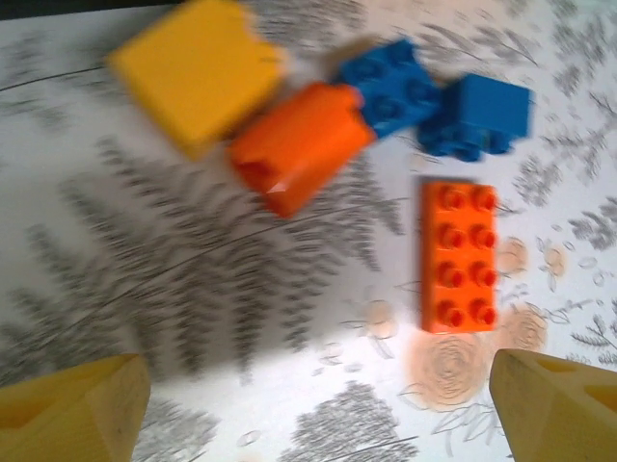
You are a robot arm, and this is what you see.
Prompt: Is it true or false that the chunkier red-orange brick at pixel column 300, row 144 lies on the side of the smooth yellow brick at pixel column 198, row 72 opposite the left?
Response: True.

Prompt: In image coordinates where x increases rightward, what sign, negative or positive, does the horizontal displacement from the flat red-orange brick at pixel column 460, row 254 to the smooth yellow brick at pixel column 198, row 72 have?
Response: Negative.

Prompt: If the right half of the photo were blacked out, could you still see the flat red-orange brick at pixel column 460, row 254?
Response: No.

